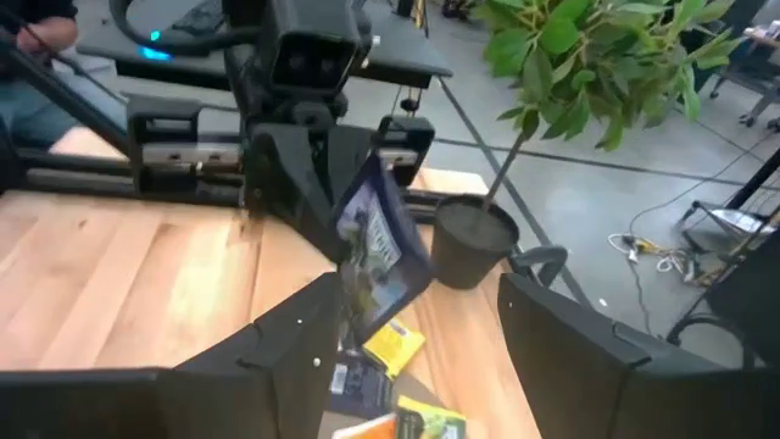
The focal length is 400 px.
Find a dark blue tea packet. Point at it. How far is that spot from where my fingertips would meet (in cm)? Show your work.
Where the fingertips would meet: at (424, 289), depth ≈ 10.9 cm
Dark blue tea packet: at (385, 268), depth ≈ 15.7 cm
Ahead = object depth - fingertip depth = 15.7 - 10.9 = 4.8 cm
Right of the fingertips ≈ -1.1 cm
Down from the fingertips ≈ 0.0 cm
Distance = √(ahead² + right² + down²) = √(4.8² + (-1.1)² + 0.0²) = 4.9 cm
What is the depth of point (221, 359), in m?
0.06
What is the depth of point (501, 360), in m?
0.49
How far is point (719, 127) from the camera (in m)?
4.83
